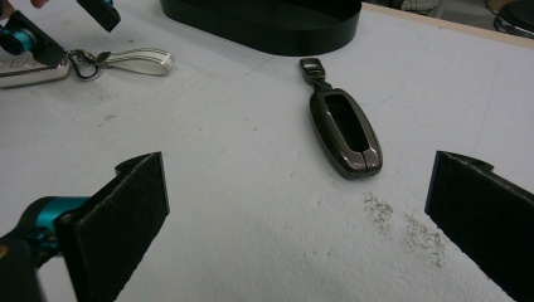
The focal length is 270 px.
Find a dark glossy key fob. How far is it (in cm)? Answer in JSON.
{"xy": [344, 128], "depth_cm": 19.5}
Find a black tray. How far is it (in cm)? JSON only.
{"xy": [247, 22], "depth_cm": 29.2}
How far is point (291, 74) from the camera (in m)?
0.272
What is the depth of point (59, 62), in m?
0.252
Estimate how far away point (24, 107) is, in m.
0.245
